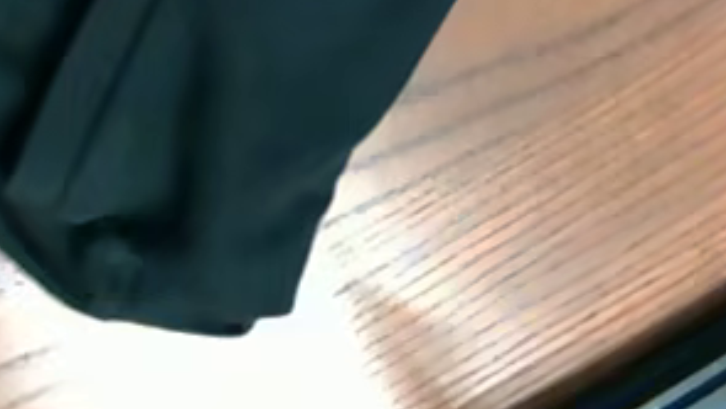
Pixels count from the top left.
**Question:** Are the camera and the spot at pixel (365, 227) less than 330 millimetres apart? Return a boolean.
**Answer:** True

**Question:** Seen from the camera, which is farther off, the spot at pixel (562, 296) or the spot at pixel (114, 257)? Answer in a sentence.
**Answer:** Looking at the spot at pixel (562, 296) and the spot at pixel (114, 257), the one further back is the spot at pixel (562, 296).

**Question:** Please determine how far apart the spot at pixel (114, 257) and the spot at pixel (481, 23) are. Answer in a sentence.
**Answer:** A string stretched from the spot at pixel (114, 257) to the spot at pixel (481, 23) would measure 126 millimetres.

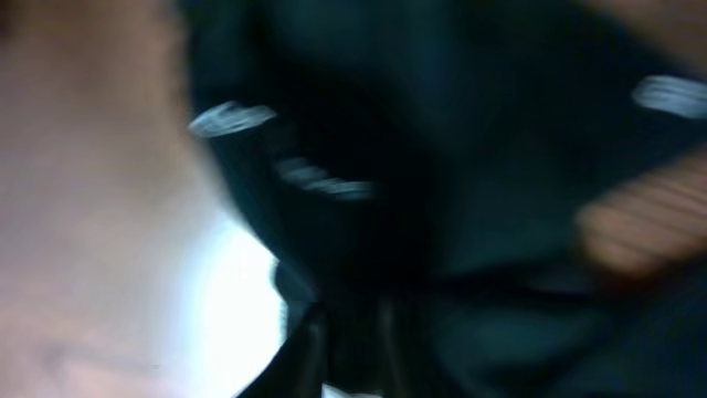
**Question:** Are the camera and the spot at pixel (101, 46) less than 490 millimetres apart? Return a boolean.
**Answer:** True

**Question:** Seen from the camera, which is farther off, the spot at pixel (108, 244) or the spot at pixel (203, 103)? Answer in a sentence.
**Answer:** Looking at the spot at pixel (108, 244) and the spot at pixel (203, 103), the one further back is the spot at pixel (108, 244).

**Question:** Please determine how far apart the spot at pixel (108, 244) and the spot at pixel (63, 364) are. Answer in a sentence.
**Answer:** A string stretched from the spot at pixel (108, 244) to the spot at pixel (63, 364) would measure 119 millimetres.

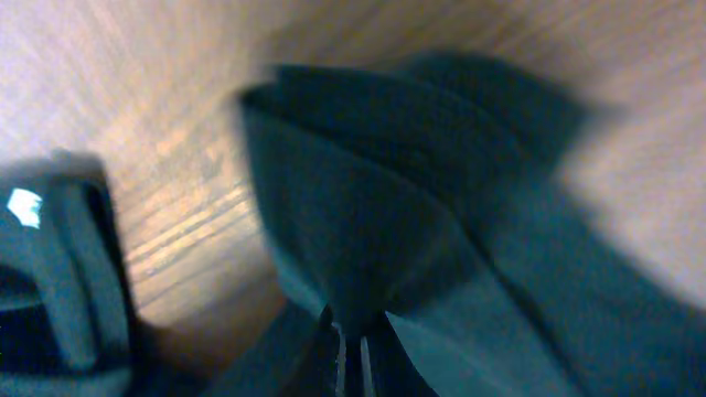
**Question:** Are the camera and the spot at pixel (273, 172) less than 60 millimetres apart? Return a boolean.
**Answer:** False

**Question:** Seen from the camera, which is farther off, the spot at pixel (585, 256) or the spot at pixel (246, 322)? Answer in a sentence.
**Answer:** Looking at the spot at pixel (585, 256) and the spot at pixel (246, 322), the one further back is the spot at pixel (246, 322).

**Question:** Please determine how far apart the spot at pixel (273, 172) and the spot at pixel (174, 274) are. Answer in a sentence.
**Answer:** A string stretched from the spot at pixel (273, 172) to the spot at pixel (174, 274) would measure 73 millimetres.

